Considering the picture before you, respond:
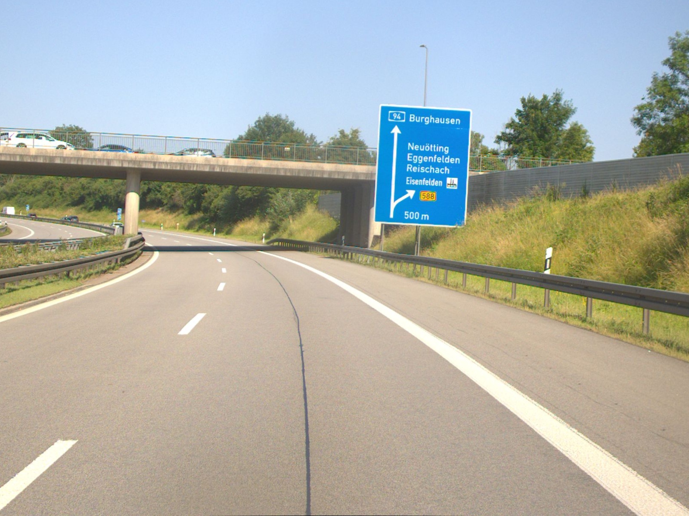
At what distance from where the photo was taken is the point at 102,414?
41.0 ft

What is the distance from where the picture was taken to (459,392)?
1410 centimetres

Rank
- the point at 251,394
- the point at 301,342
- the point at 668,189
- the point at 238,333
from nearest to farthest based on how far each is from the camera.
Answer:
the point at 251,394 → the point at 301,342 → the point at 238,333 → the point at 668,189

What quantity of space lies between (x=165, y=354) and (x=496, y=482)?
9868 mm

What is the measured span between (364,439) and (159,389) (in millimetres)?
3899

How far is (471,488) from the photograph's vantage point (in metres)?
8.93

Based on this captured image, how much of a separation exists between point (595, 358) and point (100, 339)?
24.2ft

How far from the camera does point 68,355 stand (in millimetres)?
18463

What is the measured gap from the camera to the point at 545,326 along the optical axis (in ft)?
77.8

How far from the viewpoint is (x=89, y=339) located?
21206mm

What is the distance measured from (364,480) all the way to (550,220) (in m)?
50.5

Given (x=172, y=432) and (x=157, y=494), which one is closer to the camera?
(x=157, y=494)

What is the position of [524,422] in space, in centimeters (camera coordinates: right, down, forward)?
(144, 132, 1187)

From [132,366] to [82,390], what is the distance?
251 cm

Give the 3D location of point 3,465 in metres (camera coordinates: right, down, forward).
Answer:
(-2.25, 1.36, 9.73)

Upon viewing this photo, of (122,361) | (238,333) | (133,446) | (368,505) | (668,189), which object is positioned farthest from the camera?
(668,189)

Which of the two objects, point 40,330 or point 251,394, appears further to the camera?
point 40,330

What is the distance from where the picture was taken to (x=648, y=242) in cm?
3933

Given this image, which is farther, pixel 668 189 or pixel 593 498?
pixel 668 189

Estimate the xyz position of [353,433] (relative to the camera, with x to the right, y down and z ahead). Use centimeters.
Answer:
(7, 133, 1123)

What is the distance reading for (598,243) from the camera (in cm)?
4359

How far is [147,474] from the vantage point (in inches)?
369

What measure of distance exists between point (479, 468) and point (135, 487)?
7.36 ft
